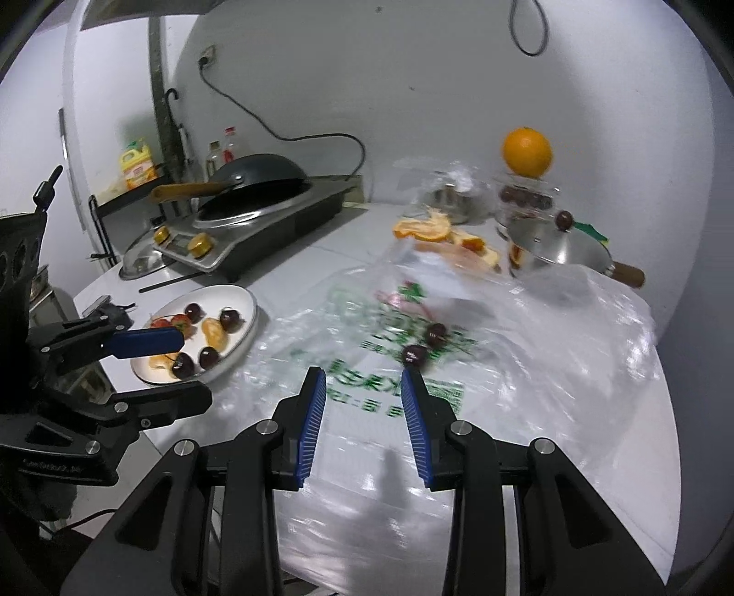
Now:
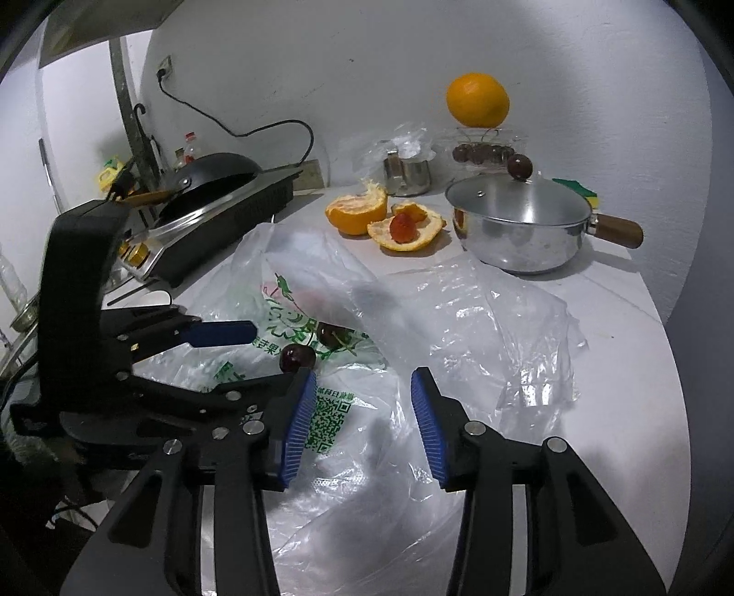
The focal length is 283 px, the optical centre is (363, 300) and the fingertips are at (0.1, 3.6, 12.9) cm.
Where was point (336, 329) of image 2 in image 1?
[445, 334]
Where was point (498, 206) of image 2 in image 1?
[542, 248]
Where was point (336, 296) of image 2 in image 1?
[460, 309]
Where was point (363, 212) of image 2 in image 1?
[435, 238]
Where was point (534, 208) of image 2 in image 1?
[567, 252]
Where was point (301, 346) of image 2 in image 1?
[418, 347]
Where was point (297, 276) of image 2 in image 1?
[431, 287]
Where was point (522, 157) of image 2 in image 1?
[567, 213]
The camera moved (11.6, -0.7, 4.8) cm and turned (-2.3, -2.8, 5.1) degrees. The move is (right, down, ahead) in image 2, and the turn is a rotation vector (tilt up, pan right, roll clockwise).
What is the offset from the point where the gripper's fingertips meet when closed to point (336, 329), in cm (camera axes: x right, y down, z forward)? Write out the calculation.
Same point in image 1: (445, 334)
Lens distortion: small
Without the rotation = (445, 334) rotated by (2.3, 2.8, -5.1) degrees = (462, 315)
Parallax in x = 462 − 336 = 126 px
Pixels from centre = 462 − 363 = 99 px
Depth = (focal length × move right − pixels from centre × move ahead) ÷ parallax = (283 × 11.6 − 99 × 4.8) ÷ 126 = (3282.8 − 475.2) ÷ 126 = 2807.6 ÷ 126 = 22.3 cm
Right of the camera = (x − centre x) × depth ÷ focal length = (336 − 363) × 22.3 ÷ 283 = -2.1 cm
Down from the camera = (y − centre y) × depth ÷ focal length = (329 − 300) × 22.3 ÷ 283 = 2.3 cm
Offset = (right, down, depth) − fingertips = (-2.1, 2.3, 22.3) − (0.1, 3.6, 12.9) = (-2.2, -1.3, 9.4) cm
Between the fingers? no
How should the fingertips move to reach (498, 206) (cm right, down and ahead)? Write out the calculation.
Same point in image 1: (542, 248)
Lens distortion: too large to triangulate
Estimated depth ≈ 25.0 cm
Right of the camera ≈ 13.5 cm
Down from the camera ≈ -9.4 cm
Offset = (right, down, depth) − fingertips = (13.5, -9.4, 25.0) − (0.1, 3.6, 12.9) = (13.4, -13.0, 12.1) cm
Between the fingers? no
